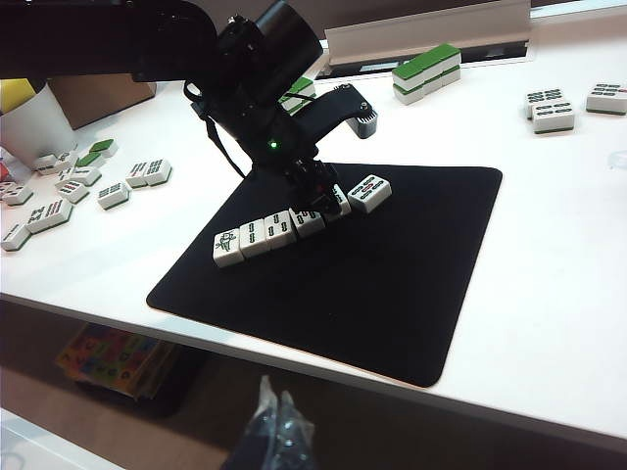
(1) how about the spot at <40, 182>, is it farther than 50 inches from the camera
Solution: No.
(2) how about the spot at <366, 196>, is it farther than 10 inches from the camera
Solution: Yes.
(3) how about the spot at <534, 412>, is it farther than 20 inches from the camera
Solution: No.
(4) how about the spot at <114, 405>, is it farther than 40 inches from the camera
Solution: Yes.
